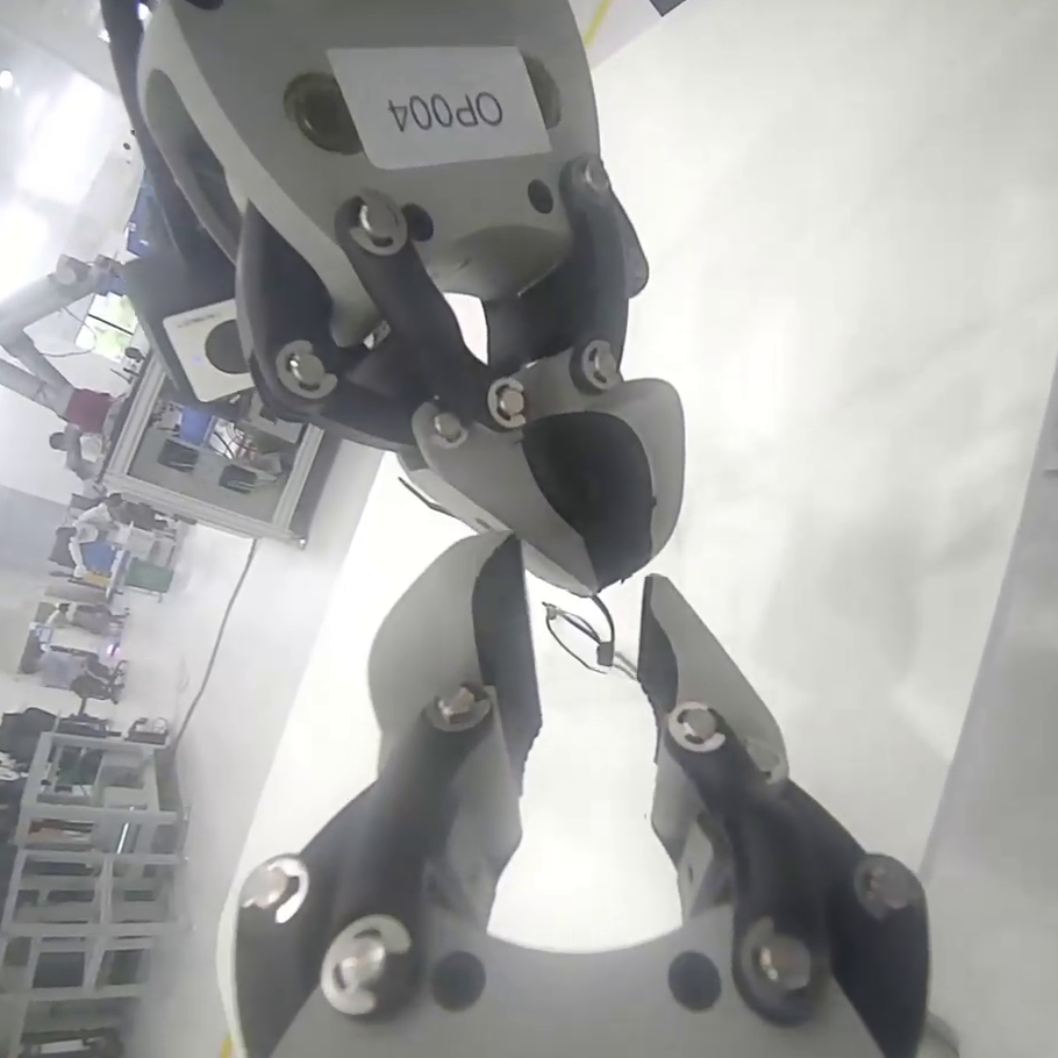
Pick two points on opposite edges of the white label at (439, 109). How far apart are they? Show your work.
Physical span ≈ 1.9 cm
Opposite edges: (438, 47), (441, 164)
Span in pixels = √((441 − 438)² + (164 − 47)²) = 117 px
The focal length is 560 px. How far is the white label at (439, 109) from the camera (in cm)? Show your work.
Distance from the camera = focal length × physical span / span in pixels = 560 × 1.9 / 117 = 9.1 cm
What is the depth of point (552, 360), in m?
0.112
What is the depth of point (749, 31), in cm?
36.1
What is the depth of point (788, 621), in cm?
22.4
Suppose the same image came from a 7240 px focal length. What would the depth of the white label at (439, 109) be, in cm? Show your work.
Distance from the camera = focal length × physical span / span in pixels = 7240 × 1.9 / 117 = 117.6 cm
